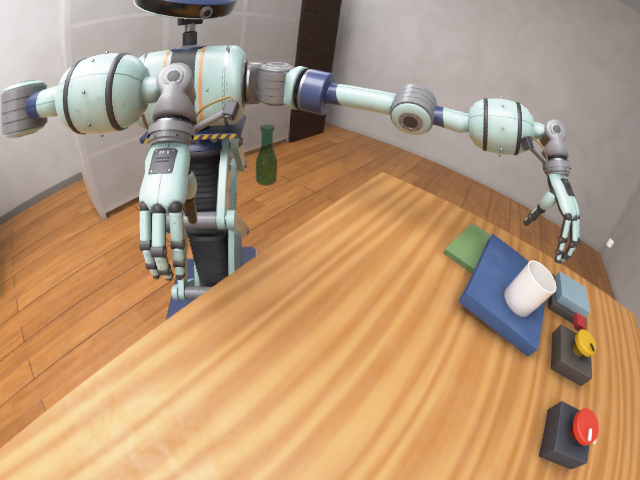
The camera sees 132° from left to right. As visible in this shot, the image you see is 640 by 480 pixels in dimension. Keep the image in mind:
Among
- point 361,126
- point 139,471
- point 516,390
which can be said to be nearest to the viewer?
point 139,471

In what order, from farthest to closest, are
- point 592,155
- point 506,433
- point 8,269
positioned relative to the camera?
1. point 592,155
2. point 8,269
3. point 506,433

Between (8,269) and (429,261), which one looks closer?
(429,261)

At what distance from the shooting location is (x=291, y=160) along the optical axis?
2788 mm

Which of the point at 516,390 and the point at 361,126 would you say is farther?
the point at 361,126

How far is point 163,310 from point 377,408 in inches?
49.85

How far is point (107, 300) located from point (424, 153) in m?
3.70

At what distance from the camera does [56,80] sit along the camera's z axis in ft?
4.71

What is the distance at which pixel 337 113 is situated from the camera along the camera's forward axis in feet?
12.72

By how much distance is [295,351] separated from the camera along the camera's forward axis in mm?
444

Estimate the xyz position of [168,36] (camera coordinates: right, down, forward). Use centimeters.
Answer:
(-110.3, -148.2, 142.8)

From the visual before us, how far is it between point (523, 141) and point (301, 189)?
6.618 feet

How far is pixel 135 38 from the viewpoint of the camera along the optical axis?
124.0 centimetres

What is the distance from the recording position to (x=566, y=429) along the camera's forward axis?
0.902 feet

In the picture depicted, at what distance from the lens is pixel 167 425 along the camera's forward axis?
0.30 meters

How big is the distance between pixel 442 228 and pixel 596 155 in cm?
317.6

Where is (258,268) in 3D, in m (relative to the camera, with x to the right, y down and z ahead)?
(-0.132, 0.061, 0.583)

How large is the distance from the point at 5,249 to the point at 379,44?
467.8 centimetres

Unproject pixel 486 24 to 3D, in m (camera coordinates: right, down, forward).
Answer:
(1.886, -2.441, 2.070)

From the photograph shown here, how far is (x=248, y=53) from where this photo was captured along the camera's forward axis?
2.09 metres

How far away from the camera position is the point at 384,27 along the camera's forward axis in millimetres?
2790

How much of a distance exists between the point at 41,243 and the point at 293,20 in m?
3.10

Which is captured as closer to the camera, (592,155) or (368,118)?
(592,155)
